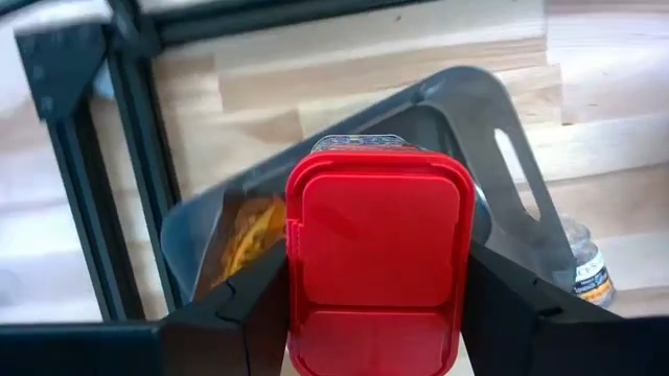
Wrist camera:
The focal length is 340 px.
- estimated depth of the red-lidded jar at pixel [376, 251] (centimeters): 8
- lens-to-pixel [625, 53] distance (centimeters): 23
- estimated depth of pixel [513, 264] (centimeters): 8
- sensor-to-pixel [421, 22] distance (centimeters): 23
- Distance (pixel [421, 22], the red-lidded jar at pixel [376, 251]) (centimeters): 20
- depth reading for pixel [354, 162] (centimeters): 8
- Euclidean distance pixel [308, 50] to pixel [513, 264] (centimeters): 21
- farther object (pixel [241, 321] | pixel [308, 50]): pixel [308, 50]
